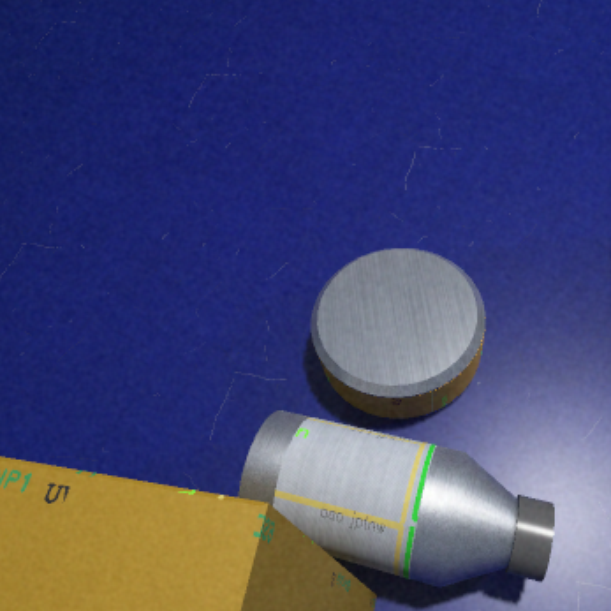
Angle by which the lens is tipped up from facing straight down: 35°
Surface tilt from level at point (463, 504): 30°
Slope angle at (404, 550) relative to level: 48°
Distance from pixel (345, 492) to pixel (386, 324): 87 millimeters
